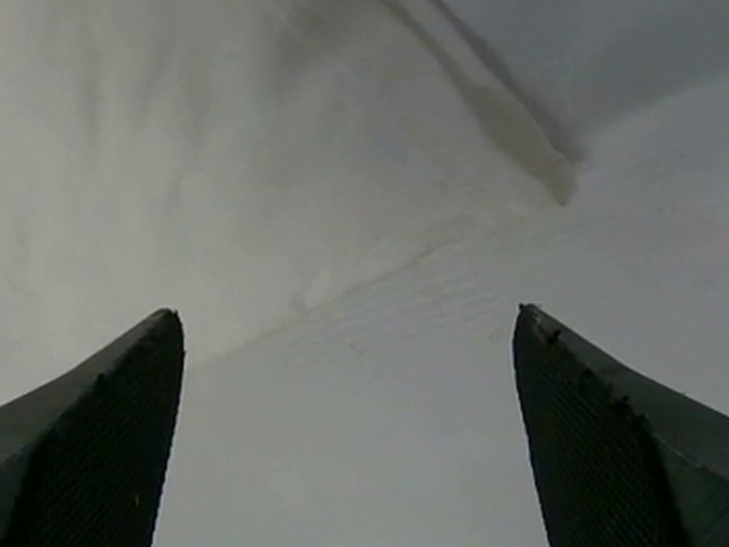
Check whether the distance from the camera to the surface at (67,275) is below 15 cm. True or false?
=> false
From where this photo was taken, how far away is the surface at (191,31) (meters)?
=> 0.157 m
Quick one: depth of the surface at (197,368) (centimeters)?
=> 25.6 cm
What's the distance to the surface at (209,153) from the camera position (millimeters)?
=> 182 mm
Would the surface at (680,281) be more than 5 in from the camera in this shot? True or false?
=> true
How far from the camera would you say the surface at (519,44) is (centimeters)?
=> 14.8 cm
